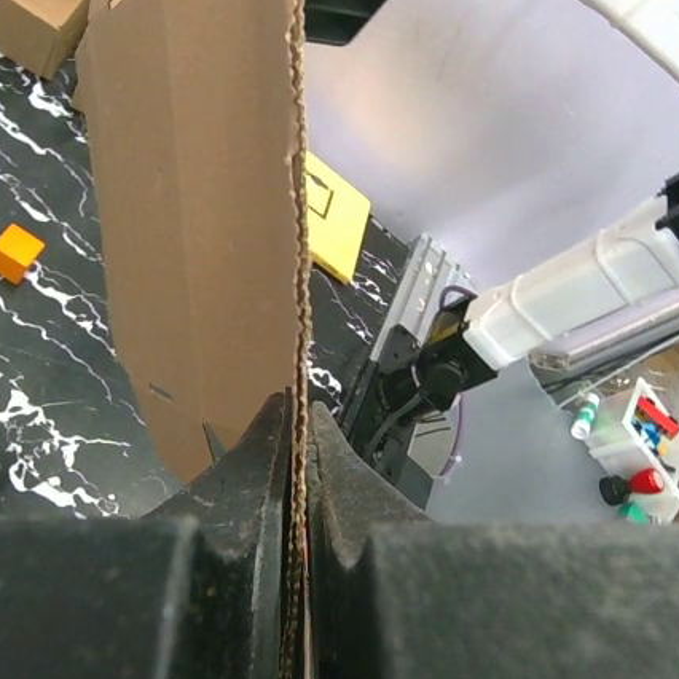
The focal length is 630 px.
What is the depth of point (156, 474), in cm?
49.5
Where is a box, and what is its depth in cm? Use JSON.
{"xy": [32, 21], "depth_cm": 55.2}
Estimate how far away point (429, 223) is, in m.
0.876
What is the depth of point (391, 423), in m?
0.662
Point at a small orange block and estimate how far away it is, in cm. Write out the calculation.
Position in the image: (15, 252)
Edge pixels: (0, 274), (28, 232)
Size in pixels = √((28 − 0)² + (274 − 232)²) = 50 px
Real size ≈ 3.9 cm
Distance from the camera = focal length × real size / size in pixels = 630 × 3.9 / 50 = 49.1 cm
